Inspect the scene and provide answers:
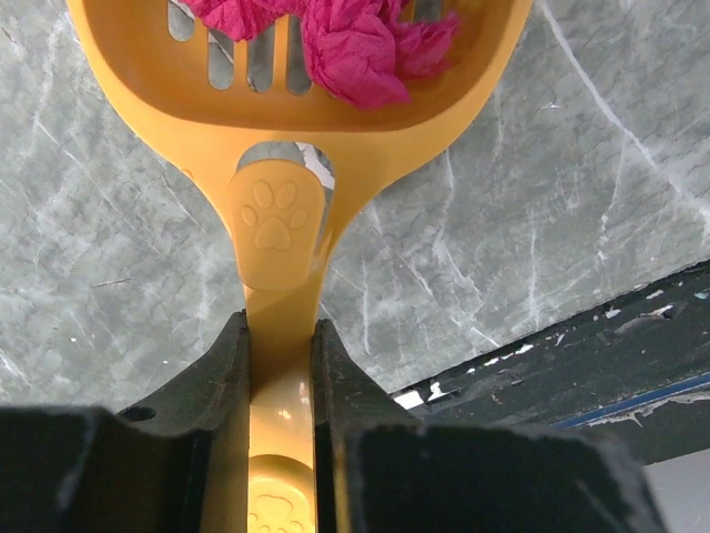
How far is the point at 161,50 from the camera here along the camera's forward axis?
0.382ft

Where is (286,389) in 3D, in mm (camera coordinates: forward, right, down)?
(133, -19, 34)

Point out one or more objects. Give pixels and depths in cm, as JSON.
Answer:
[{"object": "scoop", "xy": [280, 217], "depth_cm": 10.4}]

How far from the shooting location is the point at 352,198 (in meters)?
0.12

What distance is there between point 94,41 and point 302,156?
0.05 meters

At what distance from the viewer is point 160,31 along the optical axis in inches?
4.60

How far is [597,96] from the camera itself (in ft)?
0.50

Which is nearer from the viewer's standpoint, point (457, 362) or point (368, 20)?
point (368, 20)

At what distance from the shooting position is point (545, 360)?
22.3 centimetres

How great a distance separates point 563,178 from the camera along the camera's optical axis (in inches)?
6.67

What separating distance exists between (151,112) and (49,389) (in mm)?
202

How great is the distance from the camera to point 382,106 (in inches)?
4.63

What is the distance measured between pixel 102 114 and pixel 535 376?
0.692 feet

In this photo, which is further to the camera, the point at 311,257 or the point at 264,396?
the point at 264,396

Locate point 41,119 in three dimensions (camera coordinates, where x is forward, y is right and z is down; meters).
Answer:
(0.152, -0.106, -0.050)

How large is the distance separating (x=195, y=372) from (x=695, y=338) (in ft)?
0.70

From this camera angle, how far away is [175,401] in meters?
0.08

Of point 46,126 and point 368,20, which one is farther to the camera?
point 46,126
